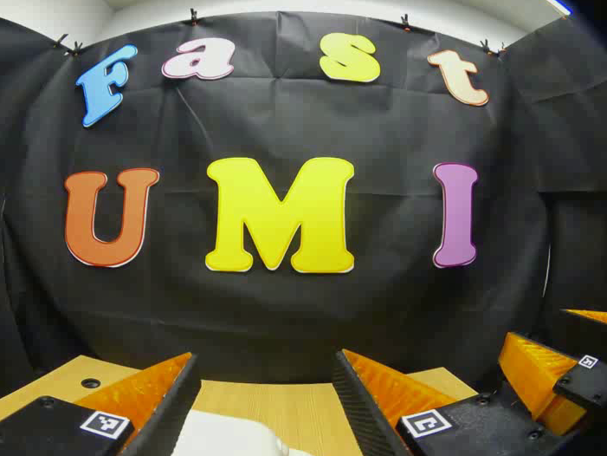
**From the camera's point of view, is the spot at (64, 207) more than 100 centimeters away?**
no

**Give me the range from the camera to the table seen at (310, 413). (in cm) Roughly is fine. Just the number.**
46

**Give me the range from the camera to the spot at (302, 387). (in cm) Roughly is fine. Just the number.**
57

